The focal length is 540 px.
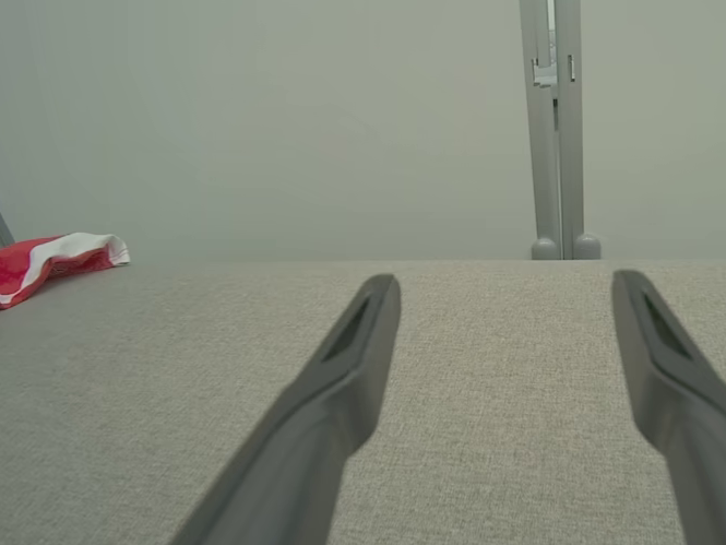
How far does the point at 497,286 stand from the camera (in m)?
0.421

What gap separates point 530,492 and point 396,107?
1.800 ft

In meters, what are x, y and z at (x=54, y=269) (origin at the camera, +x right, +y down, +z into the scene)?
(-0.313, -0.005, 0.632)

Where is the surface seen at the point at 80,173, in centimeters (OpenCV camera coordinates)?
(-42.9, -15.6, 93.2)

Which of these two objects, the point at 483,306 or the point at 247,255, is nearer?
the point at 483,306

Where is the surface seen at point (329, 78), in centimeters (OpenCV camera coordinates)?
(-4.2, -25.1, 70.7)

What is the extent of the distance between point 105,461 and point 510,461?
22.1 centimetres

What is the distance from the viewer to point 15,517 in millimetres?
310

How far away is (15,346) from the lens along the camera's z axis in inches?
19.27

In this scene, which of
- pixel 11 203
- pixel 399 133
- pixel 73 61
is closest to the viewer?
pixel 399 133

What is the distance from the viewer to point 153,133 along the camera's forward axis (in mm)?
846

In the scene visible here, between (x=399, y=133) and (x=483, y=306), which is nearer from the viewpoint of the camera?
(x=483, y=306)

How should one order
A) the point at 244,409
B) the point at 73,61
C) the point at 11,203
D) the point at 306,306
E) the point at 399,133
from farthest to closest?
the point at 11,203, the point at 73,61, the point at 399,133, the point at 306,306, the point at 244,409

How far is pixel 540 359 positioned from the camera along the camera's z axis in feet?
1.057

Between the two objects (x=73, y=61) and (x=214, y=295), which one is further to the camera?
(x=73, y=61)

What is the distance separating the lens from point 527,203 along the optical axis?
0.681m

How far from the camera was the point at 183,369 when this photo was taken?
39.8 cm

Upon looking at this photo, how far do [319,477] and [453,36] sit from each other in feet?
2.092

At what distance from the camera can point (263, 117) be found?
0.768 m

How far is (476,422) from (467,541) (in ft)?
0.224

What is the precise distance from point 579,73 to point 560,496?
510mm

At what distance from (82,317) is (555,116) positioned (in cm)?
52.6

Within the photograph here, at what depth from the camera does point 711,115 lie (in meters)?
0.543
